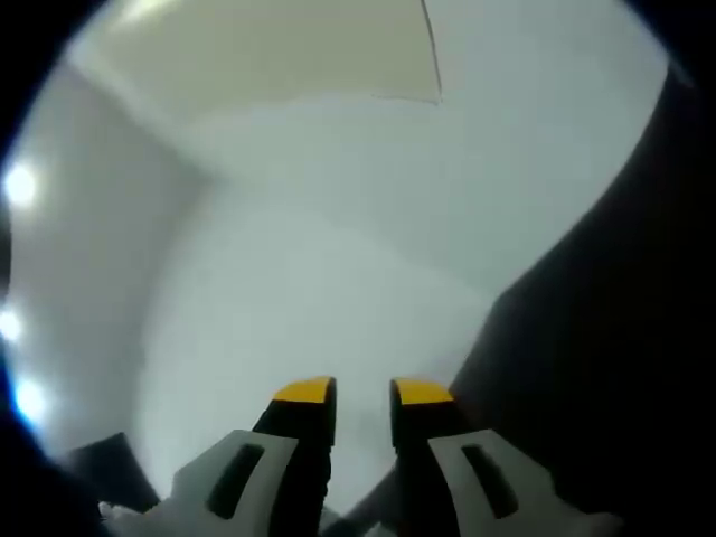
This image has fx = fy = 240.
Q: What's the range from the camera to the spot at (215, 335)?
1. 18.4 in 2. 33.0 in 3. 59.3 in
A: 2. 33.0 in
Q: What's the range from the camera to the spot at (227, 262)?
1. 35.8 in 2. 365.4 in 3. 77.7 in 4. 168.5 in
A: 1. 35.8 in
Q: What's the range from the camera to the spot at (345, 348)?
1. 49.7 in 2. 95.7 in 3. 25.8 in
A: 3. 25.8 in
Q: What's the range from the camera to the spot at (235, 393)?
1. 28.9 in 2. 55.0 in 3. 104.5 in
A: 1. 28.9 in
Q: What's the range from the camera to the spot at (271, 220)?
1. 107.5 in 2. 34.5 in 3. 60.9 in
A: 2. 34.5 in
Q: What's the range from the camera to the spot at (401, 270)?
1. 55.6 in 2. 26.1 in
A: 2. 26.1 in
